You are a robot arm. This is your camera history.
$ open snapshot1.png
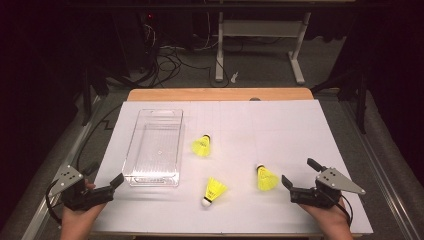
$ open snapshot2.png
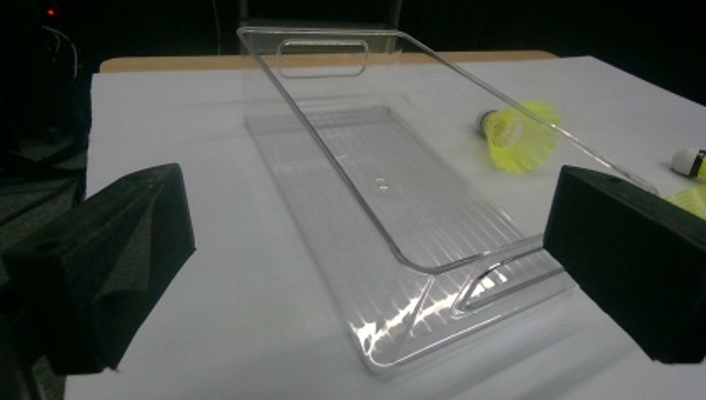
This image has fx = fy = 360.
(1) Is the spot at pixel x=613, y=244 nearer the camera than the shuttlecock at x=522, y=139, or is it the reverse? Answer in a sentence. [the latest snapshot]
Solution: It's the spot at pixel x=613, y=244.
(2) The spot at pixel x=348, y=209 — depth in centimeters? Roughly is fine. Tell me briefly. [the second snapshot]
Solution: Close to 17 cm.
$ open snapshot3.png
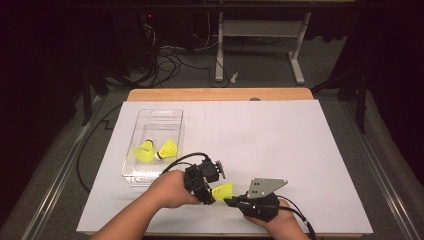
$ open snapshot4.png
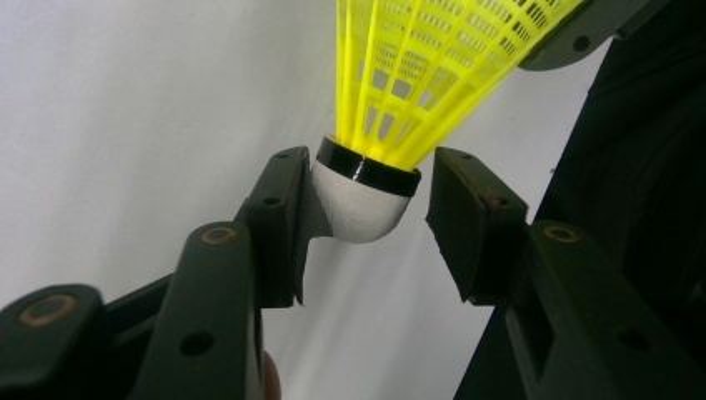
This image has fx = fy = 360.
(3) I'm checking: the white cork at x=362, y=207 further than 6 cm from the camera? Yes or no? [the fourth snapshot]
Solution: Yes
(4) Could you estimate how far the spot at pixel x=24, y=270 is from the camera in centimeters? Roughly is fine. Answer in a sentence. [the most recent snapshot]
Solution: Its depth is about 13 cm.
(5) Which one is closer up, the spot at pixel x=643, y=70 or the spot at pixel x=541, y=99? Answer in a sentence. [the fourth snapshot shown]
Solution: Pretty sure it's the spot at pixel x=541, y=99.
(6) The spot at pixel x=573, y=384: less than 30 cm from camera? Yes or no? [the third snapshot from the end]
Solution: Yes
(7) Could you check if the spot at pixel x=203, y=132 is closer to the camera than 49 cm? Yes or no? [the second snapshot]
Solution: Yes
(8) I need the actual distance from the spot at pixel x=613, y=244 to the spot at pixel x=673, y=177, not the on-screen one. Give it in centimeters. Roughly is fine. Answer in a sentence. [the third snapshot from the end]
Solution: It's about 41 cm.
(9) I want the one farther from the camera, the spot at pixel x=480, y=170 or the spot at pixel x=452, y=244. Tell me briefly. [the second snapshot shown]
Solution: the spot at pixel x=480, y=170
